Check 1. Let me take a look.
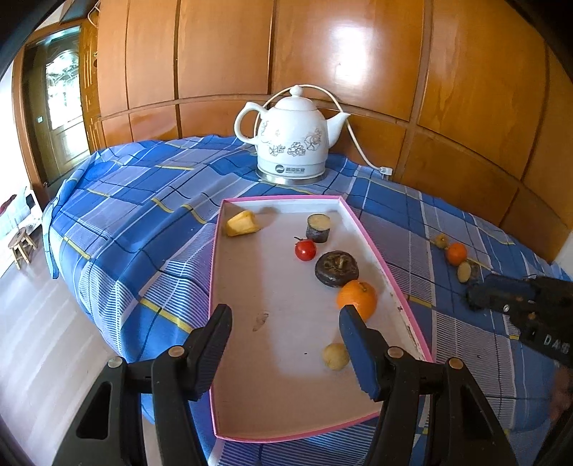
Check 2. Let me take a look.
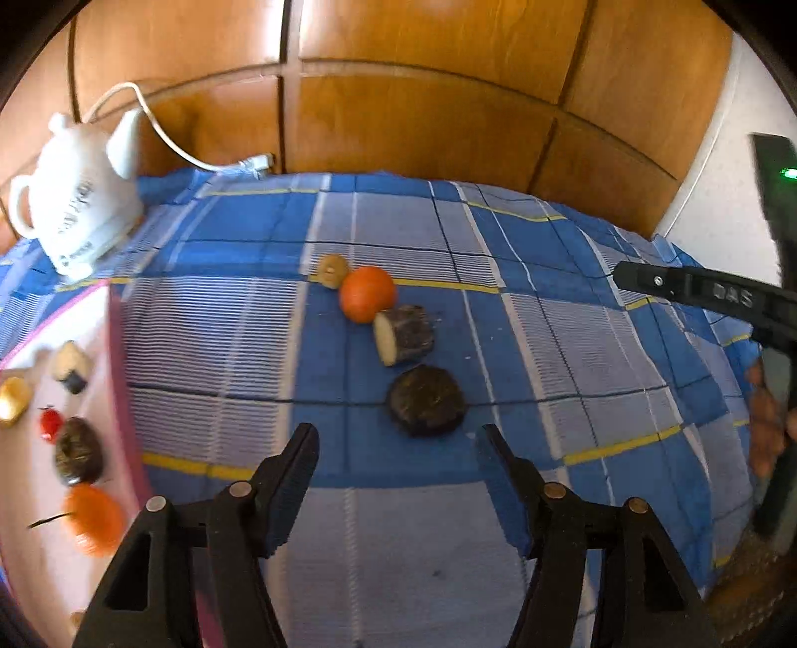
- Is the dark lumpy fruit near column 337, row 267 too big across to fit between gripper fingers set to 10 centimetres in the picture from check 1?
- No.
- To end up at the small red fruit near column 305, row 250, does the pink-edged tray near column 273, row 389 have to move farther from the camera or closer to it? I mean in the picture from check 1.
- Farther.
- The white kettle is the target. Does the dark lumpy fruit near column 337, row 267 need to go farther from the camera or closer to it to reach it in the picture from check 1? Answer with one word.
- Farther.
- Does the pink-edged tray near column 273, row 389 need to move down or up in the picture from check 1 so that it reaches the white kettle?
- Up.
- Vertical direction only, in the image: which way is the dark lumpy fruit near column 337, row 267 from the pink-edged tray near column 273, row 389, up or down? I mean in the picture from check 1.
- Up.
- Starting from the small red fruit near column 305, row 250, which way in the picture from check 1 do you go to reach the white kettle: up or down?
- Up.
